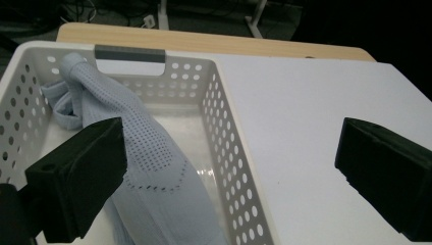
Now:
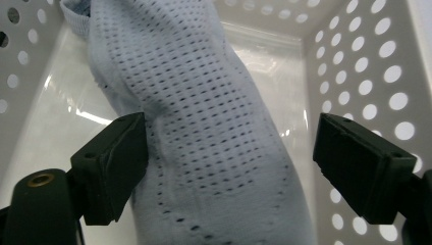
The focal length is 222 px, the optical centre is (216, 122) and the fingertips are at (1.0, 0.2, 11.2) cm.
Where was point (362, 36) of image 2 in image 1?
[222, 100]
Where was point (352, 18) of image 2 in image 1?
[215, 92]
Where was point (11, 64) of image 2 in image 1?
[19, 140]
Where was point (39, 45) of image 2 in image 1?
[32, 128]
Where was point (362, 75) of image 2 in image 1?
[226, 119]
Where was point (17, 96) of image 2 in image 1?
[23, 160]
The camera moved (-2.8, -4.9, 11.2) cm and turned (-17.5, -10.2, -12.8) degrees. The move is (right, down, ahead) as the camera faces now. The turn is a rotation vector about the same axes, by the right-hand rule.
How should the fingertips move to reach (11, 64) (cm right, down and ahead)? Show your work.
Same point in image 1: (19, 140)
Lens distortion: small
Without the rotation = (19, 140) rotated by (17.5, 10.2, 12.8) degrees = (81, 37)
Disparity in x = 81 - 11 = 70 px
Pixels from centre = 81 - 216 = -135 px
Depth = (focal length · move right - pixels from centre · move ahead) / disparity = (222 · (-2.8) - (-135) · 11.2) / 70 = (-621.6 - (-1512)) / 70 = 890.4 / 70 = 12.7 cm
Right of the camera = (x - centre x) · depth / focal length = (11 - 216) · 12.7 / 222 = -11.7 cm
Down from the camera = (y - centre y) · depth / focal length = (64 - 122) · 12.7 / 222 = -3.3 cm
From the fingertips = (right, down, depth) - fingertips = (-11.7, -3.3, 12.7) - (1.0, 0.2, 11.2) = (-12.7, -3.5, 1.5) cm
Would closing now pinch that exact spot? no
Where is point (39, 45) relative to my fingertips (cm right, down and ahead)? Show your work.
Same point in image 1: (32, 128)
Lens distortion: small
Without the rotation = (32, 128) rotated by (17.5, 10.2, 12.8) degrees = (92, 27)
Disparity in x = 92 - 39 = 53 px
Pixels from centre = 92 - 216 = -124 px
Depth = (focal length · move right - pixels from centre · move ahead) / disparity = (222 · (-2.8) - (-124) · 11.2) / 53 = (-621.6 - (-1388.8)) / 53 = 767.2 / 53 = 14.5 cm
Right of the camera ≈ -11.7 cm
Down from the camera ≈ -5.1 cm
From the fingertips = (right, down, depth) - fingertips = (-11.7, -5.1, 14.5) - (1.0, 0.2, 11.2) = (-12.7, -5.3, 3.3) cm
Would closing now pinch that exact spot? no
